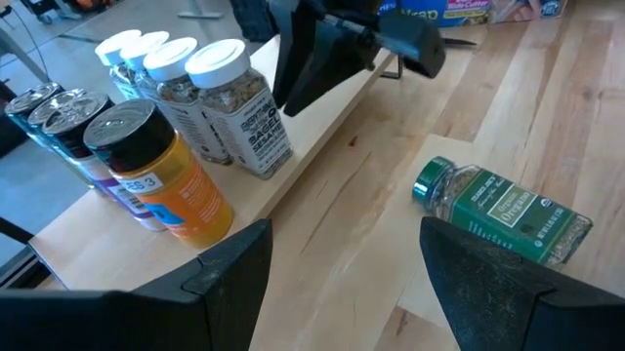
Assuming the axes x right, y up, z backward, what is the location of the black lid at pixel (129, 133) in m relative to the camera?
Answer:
[-0.100, 0.024, -0.170]
